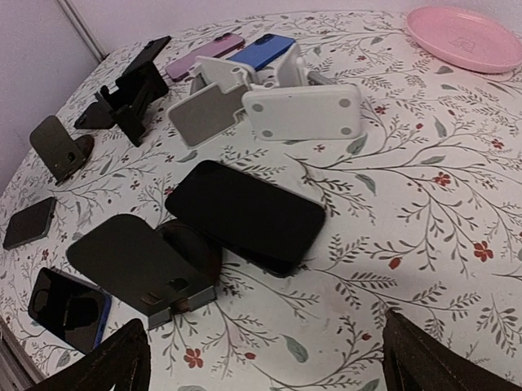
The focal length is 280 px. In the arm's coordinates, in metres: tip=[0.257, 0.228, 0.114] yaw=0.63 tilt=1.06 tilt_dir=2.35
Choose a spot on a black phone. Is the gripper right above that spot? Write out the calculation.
Black phone: at (29, 224)
Going straight down, the gripper lands at: (304, 346)
Offset right in the image ≈ -0.414 m
Offset up in the image ≈ 0.148 m
Image right, in the arm's axes = (cos(yaw), sin(yaw)) = (cos(0.63), sin(0.63)) = (0.808, 0.589)
Image up, in the arm's axes = (-sin(yaw), cos(yaw)) = (-0.589, 0.808)
Move = offset right * image right + offset up * image up = -0.414 * (0.808, 0.589) + 0.148 * (-0.589, 0.808) = (-0.422, -0.124) m
Goal = tip + move = (0.257, 0.228) + (-0.422, -0.124) = (-0.165, 0.104) m
Distance to move = sqrt((-0.422)^2 + (-0.124)^2) = 0.440 m
Lined up (within 0.02 m)? 0.440 >= 0.02, so no
